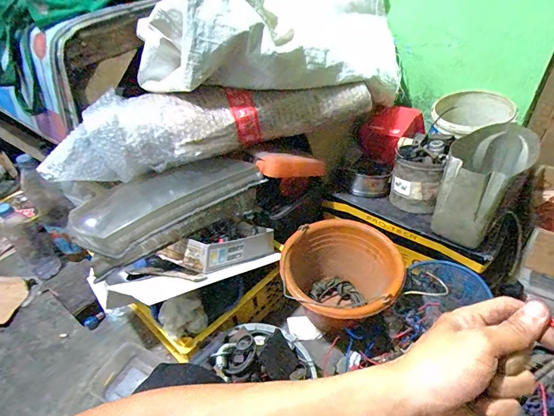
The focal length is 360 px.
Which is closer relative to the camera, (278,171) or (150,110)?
(150,110)

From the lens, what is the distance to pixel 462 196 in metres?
0.690

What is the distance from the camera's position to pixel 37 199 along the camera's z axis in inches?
35.49

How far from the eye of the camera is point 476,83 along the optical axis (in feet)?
3.092

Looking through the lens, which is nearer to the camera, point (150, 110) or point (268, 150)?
point (150, 110)

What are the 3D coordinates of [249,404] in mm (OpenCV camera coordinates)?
(-19, 134, 245)

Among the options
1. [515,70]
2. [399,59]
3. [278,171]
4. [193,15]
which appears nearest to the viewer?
[193,15]

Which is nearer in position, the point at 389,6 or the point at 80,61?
the point at 80,61

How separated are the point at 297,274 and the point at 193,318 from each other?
11.49 inches

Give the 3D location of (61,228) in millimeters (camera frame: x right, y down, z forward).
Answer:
(-511, 48, 856)

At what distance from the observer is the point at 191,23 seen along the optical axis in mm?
618

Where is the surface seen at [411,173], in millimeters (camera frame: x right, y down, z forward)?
(315, -80, 842)

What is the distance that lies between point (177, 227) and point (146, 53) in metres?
0.364

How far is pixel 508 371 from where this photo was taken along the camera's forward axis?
24.4 cm

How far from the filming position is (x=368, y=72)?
0.806m

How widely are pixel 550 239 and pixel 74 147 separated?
0.946m

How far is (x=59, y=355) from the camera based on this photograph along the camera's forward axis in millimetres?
783

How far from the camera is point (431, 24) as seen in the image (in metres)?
0.937

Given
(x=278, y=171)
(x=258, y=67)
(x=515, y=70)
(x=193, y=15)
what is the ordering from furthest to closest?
(x=515, y=70)
(x=278, y=171)
(x=258, y=67)
(x=193, y=15)

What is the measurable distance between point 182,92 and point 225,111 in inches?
3.50

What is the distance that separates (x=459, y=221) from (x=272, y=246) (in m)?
0.386

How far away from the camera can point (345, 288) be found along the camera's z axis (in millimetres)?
839

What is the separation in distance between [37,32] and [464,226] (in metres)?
0.893
